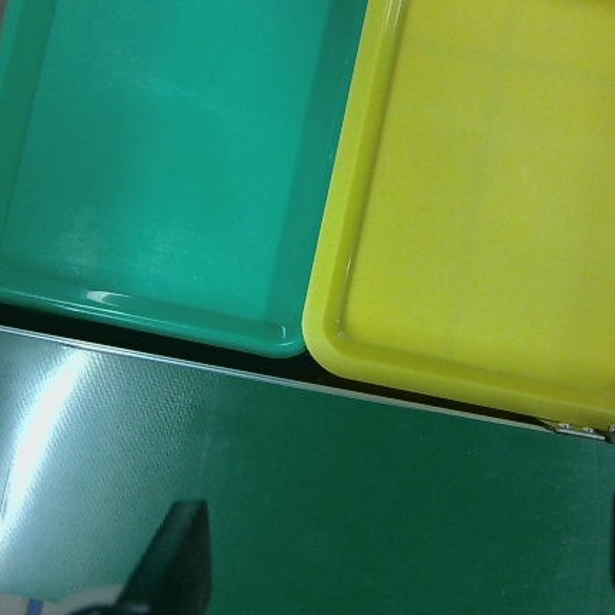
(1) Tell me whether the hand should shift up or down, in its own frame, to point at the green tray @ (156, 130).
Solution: up
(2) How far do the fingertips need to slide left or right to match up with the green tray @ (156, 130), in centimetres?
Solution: left by 15.4 centimetres
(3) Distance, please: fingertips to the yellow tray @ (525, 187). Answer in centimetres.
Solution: 34.9 centimetres
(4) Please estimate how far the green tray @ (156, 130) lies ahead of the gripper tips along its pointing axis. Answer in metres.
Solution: 0.321 metres
